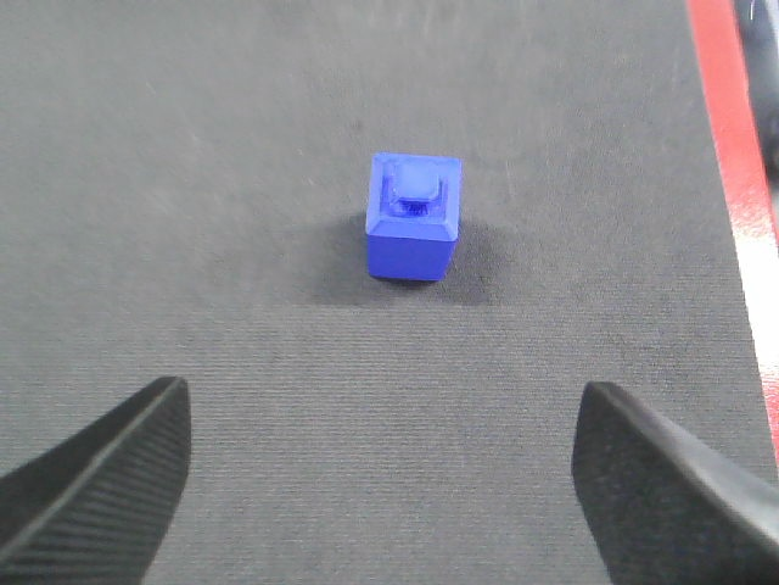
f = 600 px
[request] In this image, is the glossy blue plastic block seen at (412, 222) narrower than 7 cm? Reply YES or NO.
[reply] YES
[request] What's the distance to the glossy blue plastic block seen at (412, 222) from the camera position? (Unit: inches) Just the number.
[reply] 11.5
